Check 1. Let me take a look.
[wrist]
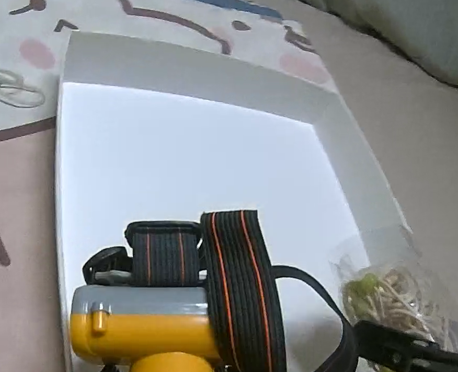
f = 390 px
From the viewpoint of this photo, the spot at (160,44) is 30.4 cm away.
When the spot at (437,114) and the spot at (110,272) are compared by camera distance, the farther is the spot at (437,114).
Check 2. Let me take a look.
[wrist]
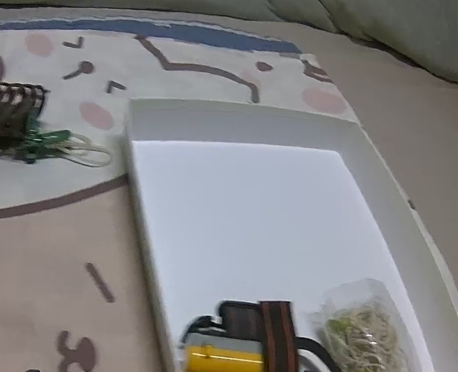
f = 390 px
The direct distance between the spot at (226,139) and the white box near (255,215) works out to 9.7 cm.
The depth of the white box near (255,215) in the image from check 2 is 35.9 cm.
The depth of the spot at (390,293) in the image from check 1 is 17.9 cm.
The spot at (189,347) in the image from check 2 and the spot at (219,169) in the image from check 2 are 20.4 cm apart.
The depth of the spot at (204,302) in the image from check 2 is 28.2 cm.
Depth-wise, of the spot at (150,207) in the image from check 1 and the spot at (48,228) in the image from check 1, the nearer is the spot at (48,228) in the image from check 1.
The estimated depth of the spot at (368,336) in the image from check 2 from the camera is 27.4 cm.
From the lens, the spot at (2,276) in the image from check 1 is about 18.3 cm away.
